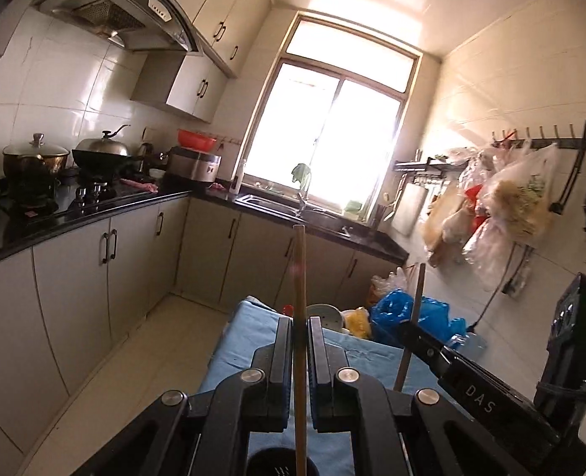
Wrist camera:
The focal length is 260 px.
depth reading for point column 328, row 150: 2.04 m
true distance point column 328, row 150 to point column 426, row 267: 1.26 m
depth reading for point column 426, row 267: 1.27 m
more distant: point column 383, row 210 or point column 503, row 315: Point column 383, row 210
